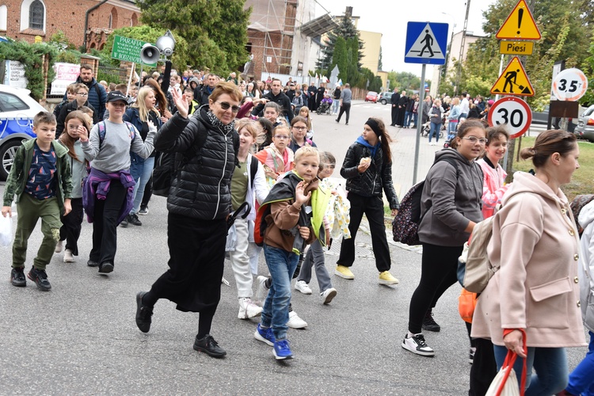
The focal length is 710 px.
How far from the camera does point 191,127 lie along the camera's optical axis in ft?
16.8

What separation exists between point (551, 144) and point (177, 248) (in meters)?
2.76

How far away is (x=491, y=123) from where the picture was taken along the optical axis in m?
10.4

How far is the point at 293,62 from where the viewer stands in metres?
63.1

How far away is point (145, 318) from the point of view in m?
5.55

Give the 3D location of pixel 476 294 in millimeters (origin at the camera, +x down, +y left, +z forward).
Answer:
(583, -1087, 4285)

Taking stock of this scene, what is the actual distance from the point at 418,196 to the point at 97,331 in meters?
2.85

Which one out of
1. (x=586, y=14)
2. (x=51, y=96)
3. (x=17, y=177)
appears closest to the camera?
(x=17, y=177)

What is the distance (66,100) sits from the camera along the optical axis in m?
12.3

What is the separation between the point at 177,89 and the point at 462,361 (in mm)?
3167

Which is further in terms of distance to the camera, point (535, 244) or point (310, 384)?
point (310, 384)

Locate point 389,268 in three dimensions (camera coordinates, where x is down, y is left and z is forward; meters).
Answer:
(0.80, -1.05, 8.04)

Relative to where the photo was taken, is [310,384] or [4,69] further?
[4,69]

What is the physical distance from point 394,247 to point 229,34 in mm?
34027

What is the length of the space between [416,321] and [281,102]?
9.50 meters

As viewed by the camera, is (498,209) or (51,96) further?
(51,96)

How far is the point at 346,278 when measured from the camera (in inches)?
324

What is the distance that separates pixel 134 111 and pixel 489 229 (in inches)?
260

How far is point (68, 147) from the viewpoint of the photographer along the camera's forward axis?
25.1 feet

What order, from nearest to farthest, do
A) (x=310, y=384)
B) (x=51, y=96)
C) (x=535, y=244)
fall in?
(x=535, y=244), (x=310, y=384), (x=51, y=96)

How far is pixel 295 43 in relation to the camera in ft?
207

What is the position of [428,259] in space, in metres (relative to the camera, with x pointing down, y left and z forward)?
(0.49, -1.05, 5.67)

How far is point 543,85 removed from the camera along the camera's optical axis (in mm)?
20719
